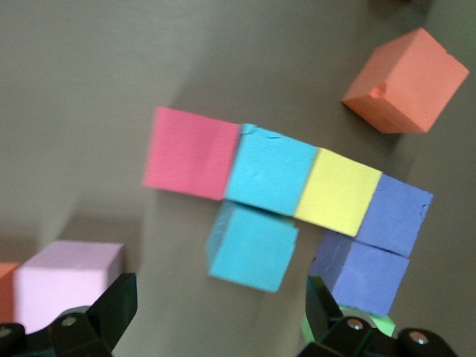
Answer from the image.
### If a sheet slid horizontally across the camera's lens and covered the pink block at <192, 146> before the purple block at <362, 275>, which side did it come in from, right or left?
left

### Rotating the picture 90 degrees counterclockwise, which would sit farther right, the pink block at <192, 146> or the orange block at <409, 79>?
the pink block

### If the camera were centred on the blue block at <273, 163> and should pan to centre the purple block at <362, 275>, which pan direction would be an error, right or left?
left

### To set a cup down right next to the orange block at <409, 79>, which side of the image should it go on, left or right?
right

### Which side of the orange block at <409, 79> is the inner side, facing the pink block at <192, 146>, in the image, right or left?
left

